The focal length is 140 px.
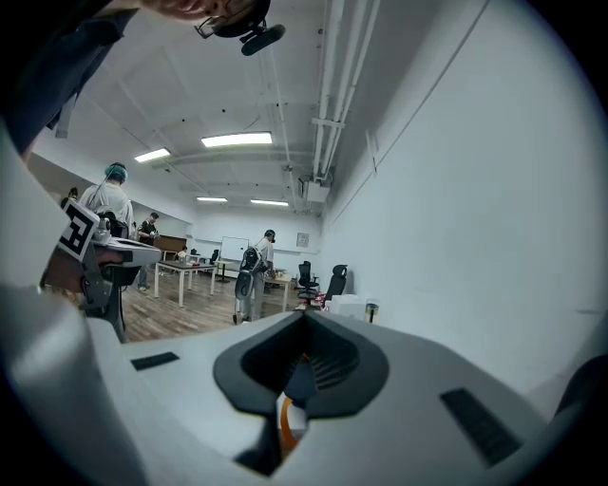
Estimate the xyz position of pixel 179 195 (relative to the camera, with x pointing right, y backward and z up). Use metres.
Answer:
(-4.620, -4.207, 1.709)

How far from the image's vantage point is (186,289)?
9.745 feet

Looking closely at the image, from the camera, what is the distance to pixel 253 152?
2.711 metres

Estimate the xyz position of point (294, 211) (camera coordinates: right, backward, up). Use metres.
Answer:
(-0.332, -5.267, 1.109)

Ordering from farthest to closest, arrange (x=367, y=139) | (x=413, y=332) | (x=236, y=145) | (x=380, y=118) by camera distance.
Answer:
(x=236, y=145) → (x=367, y=139) → (x=380, y=118) → (x=413, y=332)

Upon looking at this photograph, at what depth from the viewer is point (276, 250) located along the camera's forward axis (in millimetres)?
5247

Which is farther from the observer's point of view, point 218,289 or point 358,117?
point 218,289

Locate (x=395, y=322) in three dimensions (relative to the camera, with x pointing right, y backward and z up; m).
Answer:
(0.584, -0.735, -0.515)

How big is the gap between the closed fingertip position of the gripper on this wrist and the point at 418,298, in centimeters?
82.1

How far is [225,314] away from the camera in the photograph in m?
2.200

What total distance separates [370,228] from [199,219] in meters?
6.421

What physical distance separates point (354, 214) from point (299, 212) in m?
3.658

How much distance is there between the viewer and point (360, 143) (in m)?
1.640

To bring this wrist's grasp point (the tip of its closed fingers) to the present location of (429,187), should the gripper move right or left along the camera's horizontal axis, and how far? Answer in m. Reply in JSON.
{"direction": "right", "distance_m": 0.672}

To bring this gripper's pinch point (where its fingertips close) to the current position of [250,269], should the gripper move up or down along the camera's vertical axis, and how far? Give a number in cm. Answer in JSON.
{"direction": "down", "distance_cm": 38.6}

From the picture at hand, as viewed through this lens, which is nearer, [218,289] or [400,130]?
[400,130]

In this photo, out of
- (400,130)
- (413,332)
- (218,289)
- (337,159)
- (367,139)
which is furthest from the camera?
(218,289)

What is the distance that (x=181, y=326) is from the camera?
1.451 meters

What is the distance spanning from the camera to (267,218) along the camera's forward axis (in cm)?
531.1

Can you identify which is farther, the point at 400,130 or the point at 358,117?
the point at 358,117

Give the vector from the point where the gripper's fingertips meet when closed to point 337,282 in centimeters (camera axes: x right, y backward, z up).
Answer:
(43.2, -157.1, -45.6)

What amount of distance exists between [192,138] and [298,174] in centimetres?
269.5

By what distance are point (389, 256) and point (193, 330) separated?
241.5 cm

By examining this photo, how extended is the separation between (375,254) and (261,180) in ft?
12.701

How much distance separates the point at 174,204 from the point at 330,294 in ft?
19.504

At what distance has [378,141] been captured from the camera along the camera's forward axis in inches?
45.01

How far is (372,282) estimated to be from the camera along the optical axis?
3.724 ft
